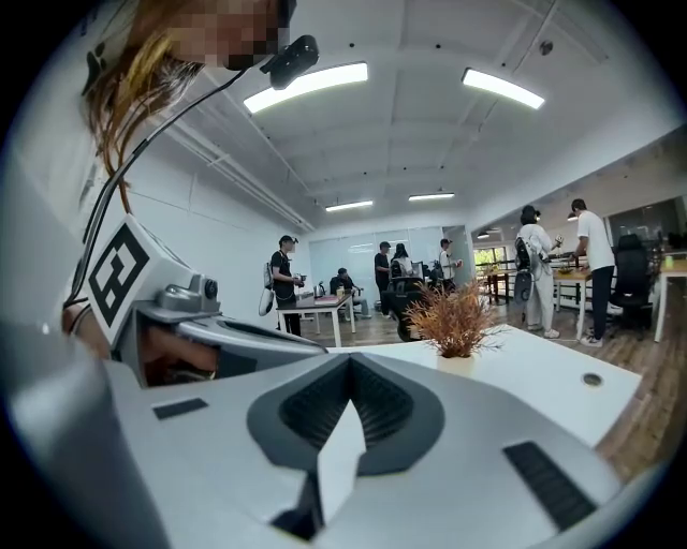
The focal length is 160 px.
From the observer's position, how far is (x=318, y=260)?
500.3 cm

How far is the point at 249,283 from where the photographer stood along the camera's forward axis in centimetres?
275.3

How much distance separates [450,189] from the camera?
4273mm

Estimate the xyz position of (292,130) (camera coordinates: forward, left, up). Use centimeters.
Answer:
(222.9, 95.4, 251.6)

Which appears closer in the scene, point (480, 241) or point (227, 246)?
point (227, 246)

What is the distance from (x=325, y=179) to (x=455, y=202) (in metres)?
4.035

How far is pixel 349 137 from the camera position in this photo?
257.9 centimetres

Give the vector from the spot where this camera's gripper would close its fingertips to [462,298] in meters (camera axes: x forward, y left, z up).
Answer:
(0.184, -0.244, 0.001)

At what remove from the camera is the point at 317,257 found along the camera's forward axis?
5009mm

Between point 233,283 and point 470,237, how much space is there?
6162mm

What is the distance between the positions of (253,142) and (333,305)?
3.075 m

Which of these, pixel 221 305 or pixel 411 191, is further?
pixel 411 191

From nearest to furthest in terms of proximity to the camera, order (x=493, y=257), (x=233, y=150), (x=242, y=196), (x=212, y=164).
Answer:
1. (x=212, y=164)
2. (x=233, y=150)
3. (x=242, y=196)
4. (x=493, y=257)

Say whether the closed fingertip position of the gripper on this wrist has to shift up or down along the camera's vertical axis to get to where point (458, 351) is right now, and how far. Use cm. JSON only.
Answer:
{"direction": "down", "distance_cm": 12.3}

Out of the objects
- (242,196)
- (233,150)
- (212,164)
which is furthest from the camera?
(242,196)

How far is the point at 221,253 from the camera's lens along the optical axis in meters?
2.176

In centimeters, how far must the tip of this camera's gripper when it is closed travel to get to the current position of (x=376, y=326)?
327.7

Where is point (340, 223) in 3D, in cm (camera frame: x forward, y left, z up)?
(489.8, 18.5, 153.8)

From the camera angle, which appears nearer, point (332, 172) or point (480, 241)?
point (332, 172)

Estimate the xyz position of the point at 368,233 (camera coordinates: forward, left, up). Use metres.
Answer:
(4.779, -0.660, 1.203)

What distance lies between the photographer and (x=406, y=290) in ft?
4.011

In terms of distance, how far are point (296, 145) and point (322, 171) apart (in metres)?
0.986

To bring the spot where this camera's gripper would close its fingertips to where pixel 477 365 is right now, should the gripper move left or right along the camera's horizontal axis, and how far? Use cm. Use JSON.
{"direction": "right", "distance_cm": 39.9}

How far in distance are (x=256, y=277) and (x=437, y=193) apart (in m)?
4.447

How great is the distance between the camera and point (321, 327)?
3426mm

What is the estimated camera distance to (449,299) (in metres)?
0.310

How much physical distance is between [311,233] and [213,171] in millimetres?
3326
